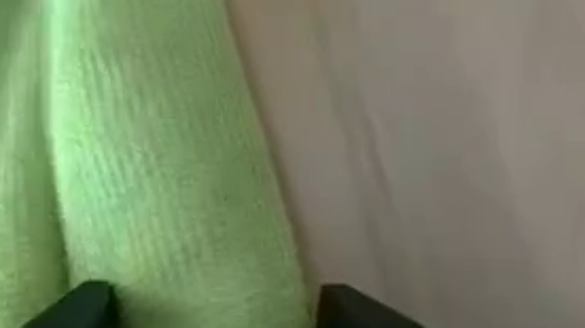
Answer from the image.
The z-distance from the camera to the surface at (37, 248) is 11.8 cm.
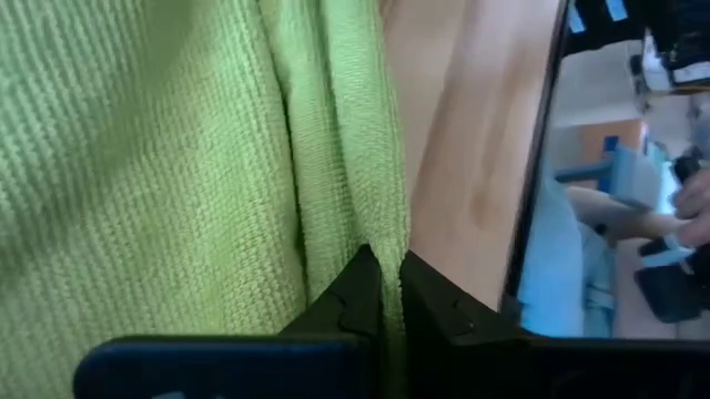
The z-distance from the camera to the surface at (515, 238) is 20.0 cm.
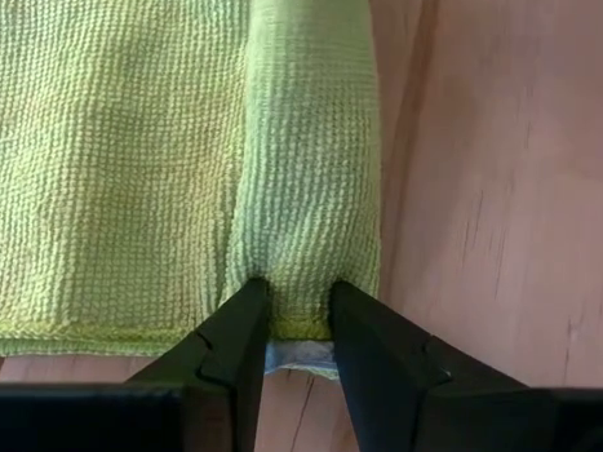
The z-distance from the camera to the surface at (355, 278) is 10.2 cm.
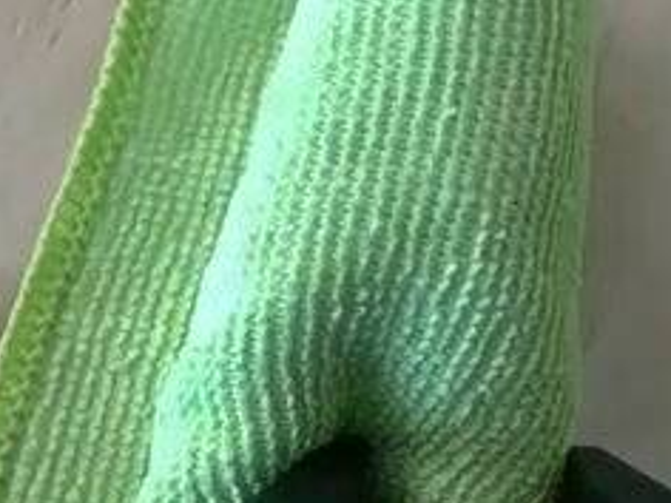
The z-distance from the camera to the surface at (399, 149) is 9.9 cm.
